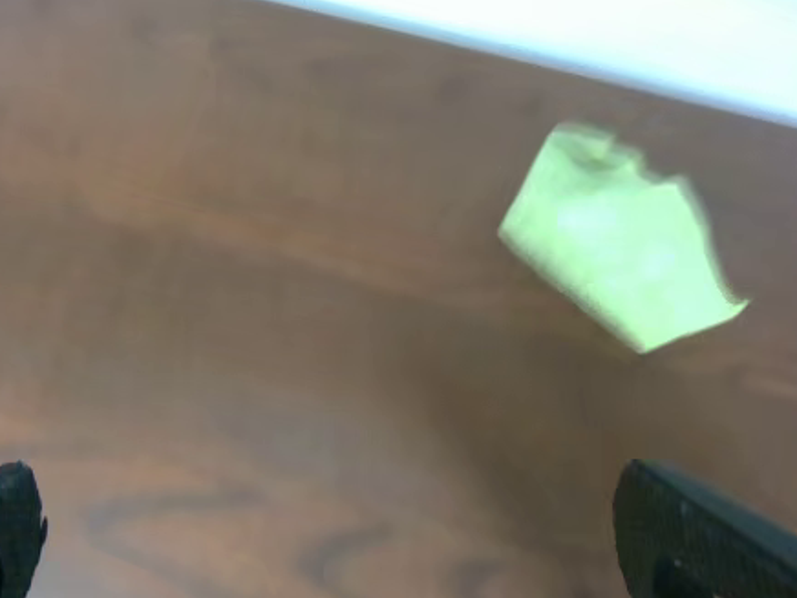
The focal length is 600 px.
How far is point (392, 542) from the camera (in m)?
0.380
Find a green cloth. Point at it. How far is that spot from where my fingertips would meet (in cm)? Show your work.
Where the fingertips would meet: pixel (316, 505), depth: about 9.5 cm
Green cloth: pixel (605, 227), depth: about 49.4 cm
Ahead = object depth - fingertip depth = 49.4 - 9.5 = 39.9 cm
Right of the fingertips: about 24.1 cm
Down from the fingertips: about -8.5 cm
Total distance = sqrt(ahead^2 + right^2 + down^2) = sqrt(39.9^2 + 24.1^2 + (-8.5)^2) = 47.4 cm
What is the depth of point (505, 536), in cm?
38.8
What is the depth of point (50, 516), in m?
0.369
